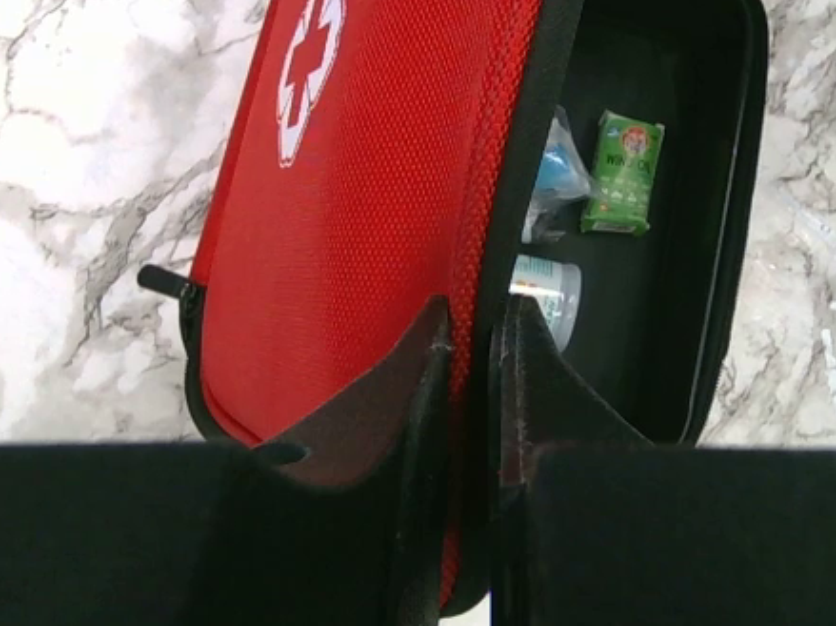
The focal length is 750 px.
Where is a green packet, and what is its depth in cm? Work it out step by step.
Pixel: (629, 143)
Opposite edges: (613, 231), (634, 120)
Size in pixels = √((634 - 613)² + (231 - 120)²) = 113 px
Actual size ≈ 6.0 cm
Distance = focal length · actual size / size in pixels = 750 · 6.0 / 113 = 39.8 cm
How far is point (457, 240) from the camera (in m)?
0.135
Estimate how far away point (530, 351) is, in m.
0.111
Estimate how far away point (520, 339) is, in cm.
11.6
